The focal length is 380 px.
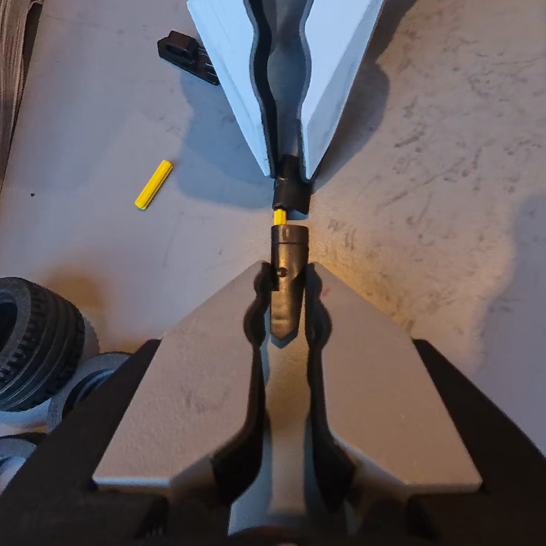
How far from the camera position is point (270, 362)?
14.5 centimetres

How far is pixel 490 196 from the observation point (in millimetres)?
159

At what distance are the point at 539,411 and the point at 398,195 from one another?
99 millimetres

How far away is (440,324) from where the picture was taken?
0.145m

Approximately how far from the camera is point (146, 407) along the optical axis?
76 mm

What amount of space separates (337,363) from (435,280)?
0.083 meters

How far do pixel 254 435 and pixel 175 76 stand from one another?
174mm

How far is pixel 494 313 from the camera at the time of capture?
0.144m

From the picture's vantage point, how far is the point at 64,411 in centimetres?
13.3

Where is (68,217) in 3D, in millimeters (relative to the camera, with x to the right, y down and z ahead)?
(-87, -23, 171)

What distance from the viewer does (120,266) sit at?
0.162m

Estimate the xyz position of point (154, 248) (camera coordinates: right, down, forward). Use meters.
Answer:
(-0.049, -0.009, 0.163)

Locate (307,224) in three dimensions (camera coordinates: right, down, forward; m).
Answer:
(0.015, -0.019, 0.162)

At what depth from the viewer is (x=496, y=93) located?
0.174 m

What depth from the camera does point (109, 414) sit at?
2.96 inches
